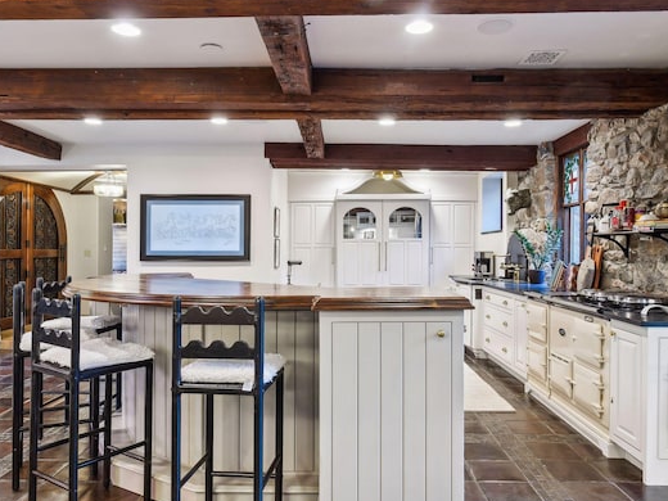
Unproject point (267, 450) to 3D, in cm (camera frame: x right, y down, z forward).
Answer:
(-32, 96, 231)

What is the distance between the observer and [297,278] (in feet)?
24.0

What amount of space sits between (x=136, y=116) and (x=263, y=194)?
6.35 ft

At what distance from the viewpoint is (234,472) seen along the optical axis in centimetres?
224

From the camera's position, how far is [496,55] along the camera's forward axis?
10.1 feet

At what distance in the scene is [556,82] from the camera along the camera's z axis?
129 inches

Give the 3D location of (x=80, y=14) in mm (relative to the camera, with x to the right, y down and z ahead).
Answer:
(-1103, -1024, 2129)

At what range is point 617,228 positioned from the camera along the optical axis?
3.51 meters

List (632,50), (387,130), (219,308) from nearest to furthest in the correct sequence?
(219,308) < (632,50) < (387,130)

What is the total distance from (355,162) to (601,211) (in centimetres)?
266

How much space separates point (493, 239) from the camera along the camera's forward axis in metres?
6.66

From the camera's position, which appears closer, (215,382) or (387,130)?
(215,382)

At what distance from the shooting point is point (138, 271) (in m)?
5.51

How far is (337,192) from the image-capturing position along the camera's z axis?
7197 mm

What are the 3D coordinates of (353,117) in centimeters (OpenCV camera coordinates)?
(15, -103, 373)

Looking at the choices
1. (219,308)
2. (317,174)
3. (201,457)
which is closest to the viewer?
(219,308)

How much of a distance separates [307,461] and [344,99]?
2.31 metres

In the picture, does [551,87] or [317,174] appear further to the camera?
[317,174]

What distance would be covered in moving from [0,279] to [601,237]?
7.31 meters

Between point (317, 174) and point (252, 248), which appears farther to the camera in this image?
point (317, 174)

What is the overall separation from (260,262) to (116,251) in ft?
15.1

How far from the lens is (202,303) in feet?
6.87

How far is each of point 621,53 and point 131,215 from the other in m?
4.89
